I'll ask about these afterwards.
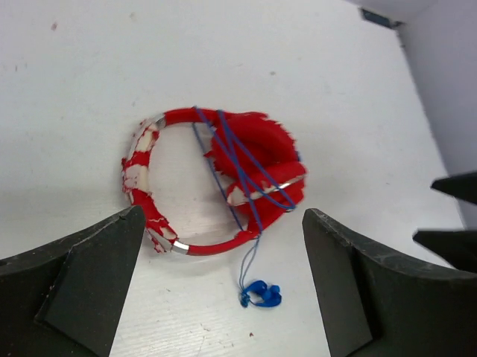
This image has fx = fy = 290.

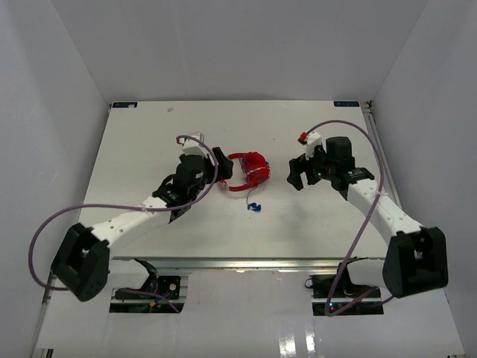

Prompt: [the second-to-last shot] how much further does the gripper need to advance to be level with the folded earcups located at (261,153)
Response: 0.140 metres

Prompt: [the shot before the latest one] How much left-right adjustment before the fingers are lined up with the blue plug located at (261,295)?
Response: Right: 0.037 metres

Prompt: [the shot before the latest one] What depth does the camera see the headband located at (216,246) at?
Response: 0.289 metres

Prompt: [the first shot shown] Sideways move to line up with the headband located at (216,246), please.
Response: Left: 0.011 metres

